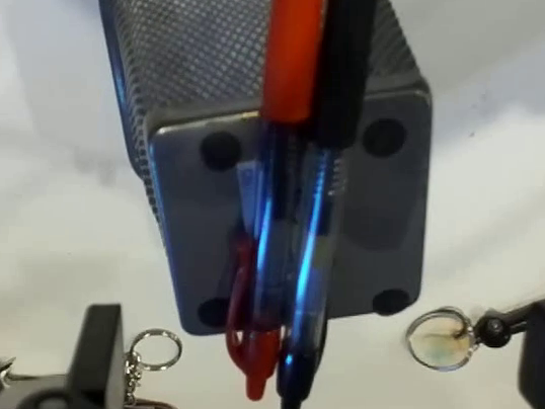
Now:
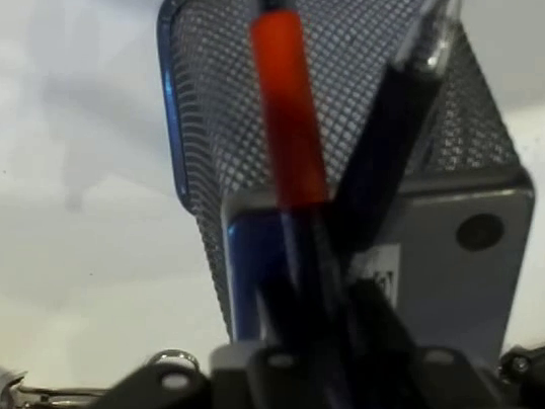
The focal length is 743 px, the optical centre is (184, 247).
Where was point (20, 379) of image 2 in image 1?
[9, 365]
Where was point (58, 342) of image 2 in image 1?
[43, 327]
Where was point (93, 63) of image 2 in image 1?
[57, 42]
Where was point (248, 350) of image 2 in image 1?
moved
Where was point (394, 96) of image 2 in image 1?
moved
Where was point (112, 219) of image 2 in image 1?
[86, 197]
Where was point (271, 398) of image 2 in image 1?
on the gripper
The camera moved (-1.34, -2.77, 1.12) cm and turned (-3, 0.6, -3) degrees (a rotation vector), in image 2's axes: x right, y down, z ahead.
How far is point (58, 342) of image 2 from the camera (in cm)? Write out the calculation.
Match in image 1: (43, 327)
Lens distortion: small
With the camera's turn undone = (43, 327) rotated by (3, -0.6, 3) degrees = (33, 280)
Parallax in y = 280 − 342 = -62 px
Pixels from centre = 280 − 247 = 33 px
Depth = (focal length × move down − pixels from centre × move ahead) / parallax = (743 × (-2.77) − 33 × 1.12) / (-62) = (-2058.11 − 36.96) / (-62) = -2095.07 / (-62) = 33.8 cm
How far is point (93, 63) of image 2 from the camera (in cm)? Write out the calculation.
Match in image 1: (57, 42)
Lens distortion: small
With the camera's turn undone = (57, 42) rotated by (3, -0.6, 3) degrees = (59, -8)
Parallax in y = -8 − 63 = -71 px
Pixels from centre = -8 − 247 = -255 px
Depth = (focal length × move down − pixels from centre × move ahead) / parallax = (743 × (-2.77) − (-255) × 1.12) / (-71) = (-2058.11 − (-285.6)) / (-71) = -1772.51 / (-71) = 25.0 cm
